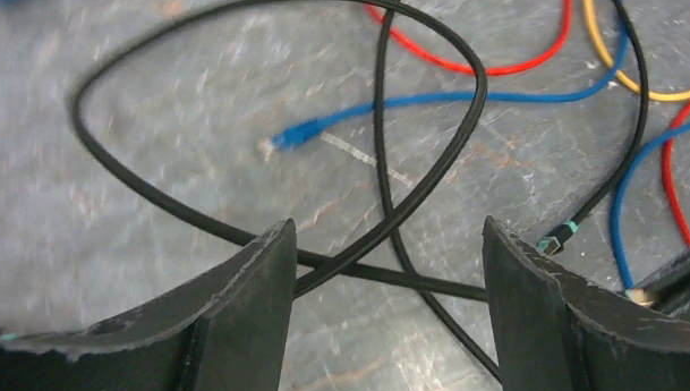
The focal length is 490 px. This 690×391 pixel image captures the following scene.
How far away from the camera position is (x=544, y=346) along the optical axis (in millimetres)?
86

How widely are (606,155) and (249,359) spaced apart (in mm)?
361

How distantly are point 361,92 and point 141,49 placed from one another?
0.481 feet

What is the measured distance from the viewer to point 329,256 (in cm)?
31.3

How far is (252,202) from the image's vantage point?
12.38 inches

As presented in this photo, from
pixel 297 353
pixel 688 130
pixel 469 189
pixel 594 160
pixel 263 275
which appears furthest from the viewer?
pixel 688 130

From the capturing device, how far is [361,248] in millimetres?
310

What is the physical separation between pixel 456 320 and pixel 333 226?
0.100 m

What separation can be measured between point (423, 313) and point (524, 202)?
11.2 cm

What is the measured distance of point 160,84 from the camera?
12.77 inches

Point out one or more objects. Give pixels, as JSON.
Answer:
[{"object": "blue cable plug", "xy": [296, 135]}]

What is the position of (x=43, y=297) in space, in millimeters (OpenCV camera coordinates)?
(-159, 54, 282)

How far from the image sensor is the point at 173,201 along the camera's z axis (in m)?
0.306

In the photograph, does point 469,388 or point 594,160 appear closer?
point 469,388

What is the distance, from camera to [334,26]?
358 mm

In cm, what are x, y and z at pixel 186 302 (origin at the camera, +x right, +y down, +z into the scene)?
(-2.8, 1.9, 9.1)

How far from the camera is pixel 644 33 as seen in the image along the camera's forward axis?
416 millimetres

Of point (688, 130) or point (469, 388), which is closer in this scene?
point (469, 388)
